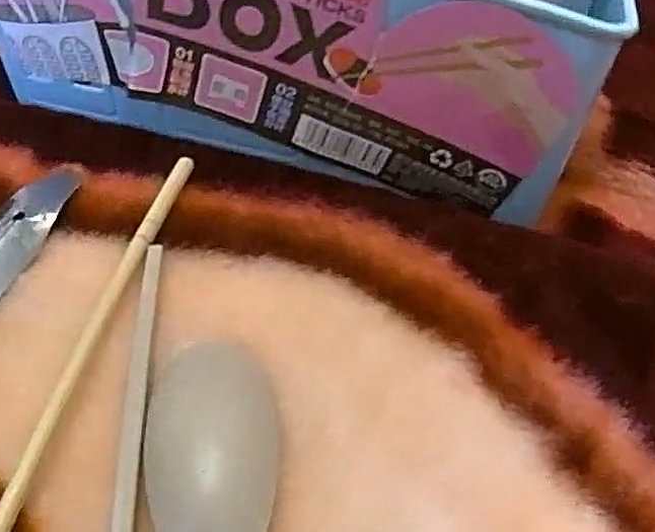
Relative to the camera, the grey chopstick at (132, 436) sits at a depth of 12.3 cm.
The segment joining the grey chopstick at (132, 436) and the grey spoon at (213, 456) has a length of 1.9 cm.
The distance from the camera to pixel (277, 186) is 17.4 cm.
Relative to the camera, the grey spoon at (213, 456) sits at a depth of 11.8 cm.
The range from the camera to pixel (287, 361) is 14.0 cm.
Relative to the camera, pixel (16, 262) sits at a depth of 14.9 cm.
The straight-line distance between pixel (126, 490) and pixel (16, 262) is 7.1 cm.
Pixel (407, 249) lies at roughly 16.3 cm from the camera.
